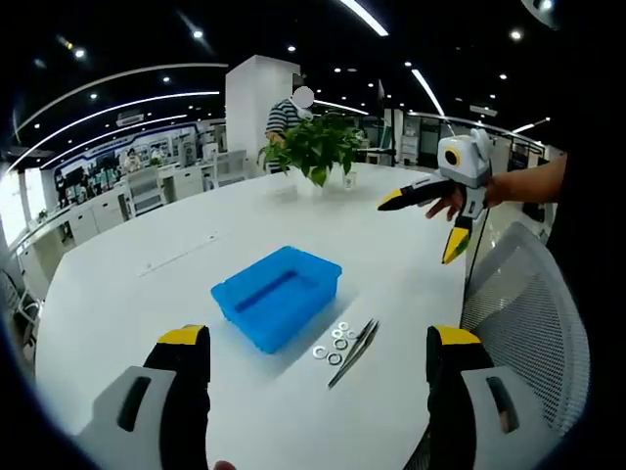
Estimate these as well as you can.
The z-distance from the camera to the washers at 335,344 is 24.6 cm.
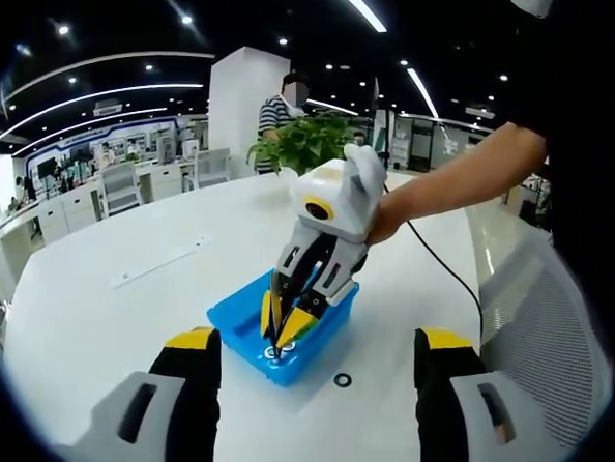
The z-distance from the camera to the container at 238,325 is 26.3 cm.
